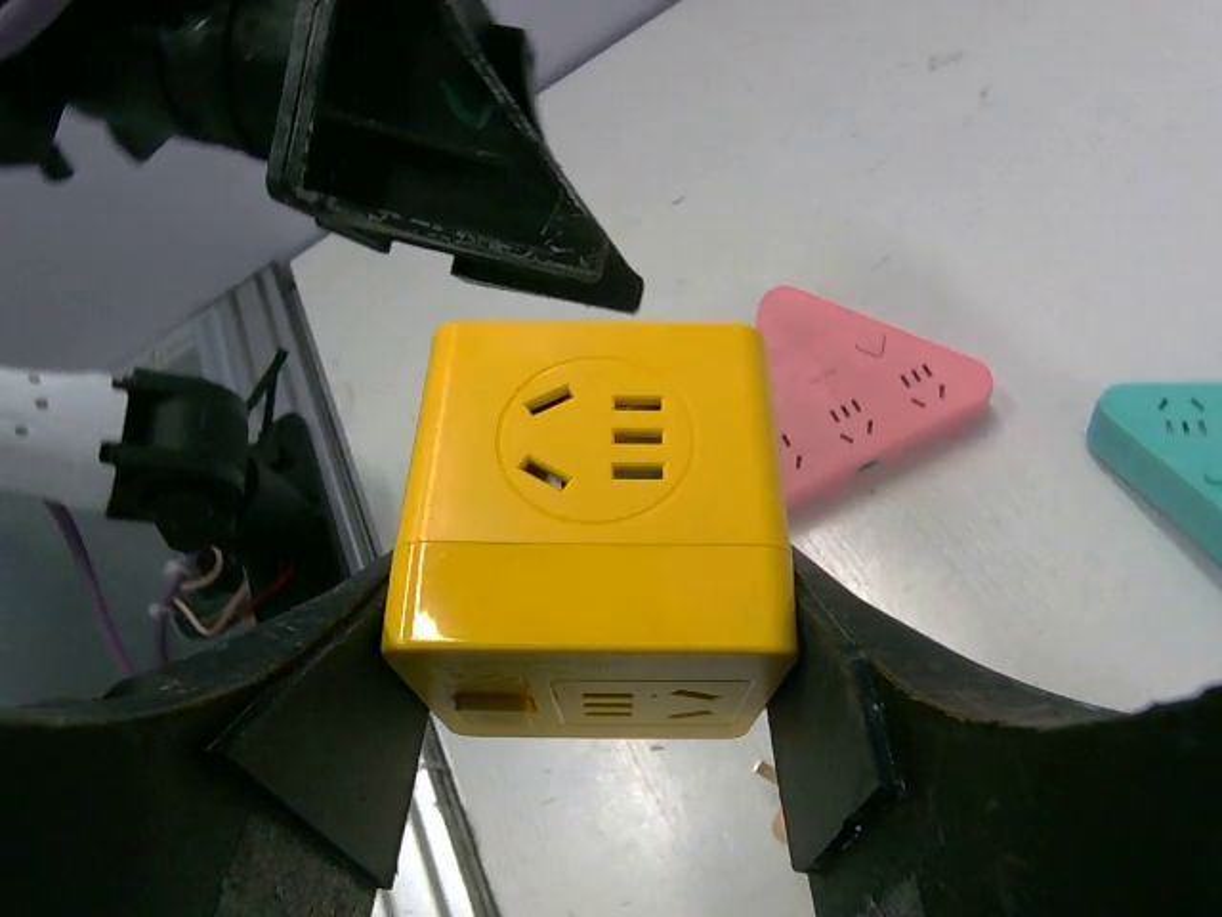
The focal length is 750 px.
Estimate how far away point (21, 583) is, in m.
0.614
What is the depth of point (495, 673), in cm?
10.9
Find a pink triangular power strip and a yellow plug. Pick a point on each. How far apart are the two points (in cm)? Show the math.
Pink triangular power strip: at (867, 390), depth ~ 40.5 cm
Yellow plug: at (592, 577), depth ~ 10.6 cm
Difference across the image ~ 14.5 cm
Depth difference = 40.5 - 10.6 = 29.9 cm
Straight-line distance = sqrt(difference across the image**2 + depth difference**2) = sqrt(14.5**2 + 29.9**2) = 33.2 cm
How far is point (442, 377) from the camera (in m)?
0.125
